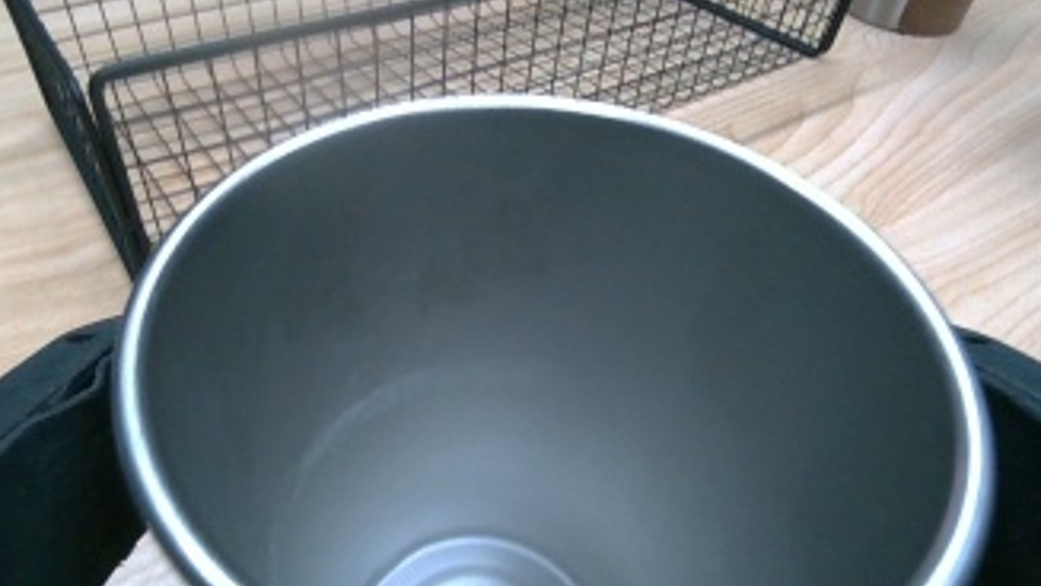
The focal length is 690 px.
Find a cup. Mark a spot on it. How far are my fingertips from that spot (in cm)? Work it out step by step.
Where the fingertips would meet: pixel (501, 339), depth ≈ 11.4 cm
Cup: pixel (549, 390), depth ≈ 12.2 cm
Forward = object depth - fingertip depth = 12.2 - 11.4 = 0.8 cm
Right of the fingertips ≈ 0.9 cm
Down from the fingertips ≈ 0.9 cm
Straight-line distance = √(forward² + right² + down²) = √(0.8² + 0.9² + 0.9²) = 1.5 cm
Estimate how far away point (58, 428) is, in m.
0.06
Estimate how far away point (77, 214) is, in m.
0.26
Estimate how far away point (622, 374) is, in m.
0.11
